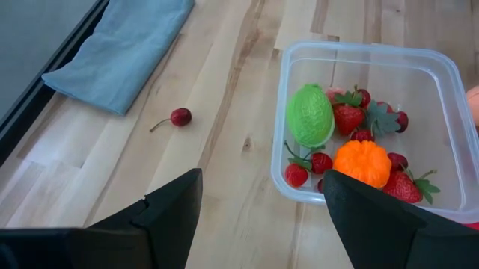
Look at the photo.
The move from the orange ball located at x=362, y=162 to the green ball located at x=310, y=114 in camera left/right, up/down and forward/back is 46 mm to the left, 46 mm up and 15 mm forward.
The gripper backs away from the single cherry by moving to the right.
